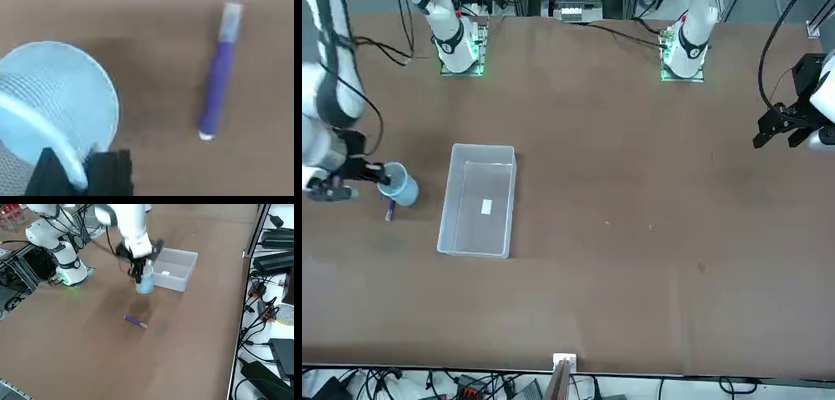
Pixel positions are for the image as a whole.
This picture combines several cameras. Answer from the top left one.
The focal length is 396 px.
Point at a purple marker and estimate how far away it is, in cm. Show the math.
Position in the image: (220, 78)
Edge pixels: (205, 140), (234, 4)
Span in the image = sqrt((234 - 205)^2 + (140 - 4)^2) = 139 px
True span ≈ 13.2 cm
Distance = focal length * true span / span in the image = 396 * 13.2 / 139 = 37.6 cm
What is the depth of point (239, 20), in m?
0.352
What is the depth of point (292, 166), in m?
0.383
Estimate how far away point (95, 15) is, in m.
0.363
